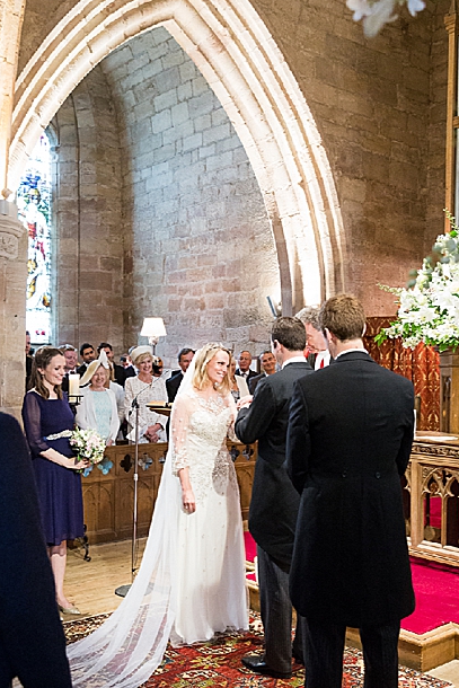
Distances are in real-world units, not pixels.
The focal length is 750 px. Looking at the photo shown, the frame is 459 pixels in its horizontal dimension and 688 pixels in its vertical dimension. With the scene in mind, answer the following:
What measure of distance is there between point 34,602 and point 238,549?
2.68 metres

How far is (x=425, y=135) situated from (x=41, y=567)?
9318 millimetres

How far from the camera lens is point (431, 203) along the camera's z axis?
9659mm

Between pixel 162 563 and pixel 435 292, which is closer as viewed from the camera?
pixel 162 563

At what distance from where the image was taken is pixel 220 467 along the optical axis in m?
3.96

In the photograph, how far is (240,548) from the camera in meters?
3.98

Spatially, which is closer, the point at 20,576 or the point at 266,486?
the point at 20,576

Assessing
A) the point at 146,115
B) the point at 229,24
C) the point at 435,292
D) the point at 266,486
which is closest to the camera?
the point at 266,486

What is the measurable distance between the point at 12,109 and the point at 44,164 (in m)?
7.00

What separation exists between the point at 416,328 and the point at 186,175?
731cm

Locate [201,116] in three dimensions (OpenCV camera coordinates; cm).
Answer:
(-42, -340, 1131)

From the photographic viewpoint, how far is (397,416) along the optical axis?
2573 mm

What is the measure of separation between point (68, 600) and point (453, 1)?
586 cm

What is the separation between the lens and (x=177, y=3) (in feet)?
24.4

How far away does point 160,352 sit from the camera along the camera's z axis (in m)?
12.1

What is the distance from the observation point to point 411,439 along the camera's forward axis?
8.83ft

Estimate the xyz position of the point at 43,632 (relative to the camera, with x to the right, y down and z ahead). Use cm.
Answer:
(-36, 55, 142)

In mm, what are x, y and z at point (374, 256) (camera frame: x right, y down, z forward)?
(1726, -1035, 8899)

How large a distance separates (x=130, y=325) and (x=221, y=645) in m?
9.21

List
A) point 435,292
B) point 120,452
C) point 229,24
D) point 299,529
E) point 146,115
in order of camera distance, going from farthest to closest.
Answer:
point 146,115
point 229,24
point 120,452
point 435,292
point 299,529

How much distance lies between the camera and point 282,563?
3343 millimetres

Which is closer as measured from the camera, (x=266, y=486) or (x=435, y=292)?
(x=266, y=486)

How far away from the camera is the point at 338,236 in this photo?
8412mm
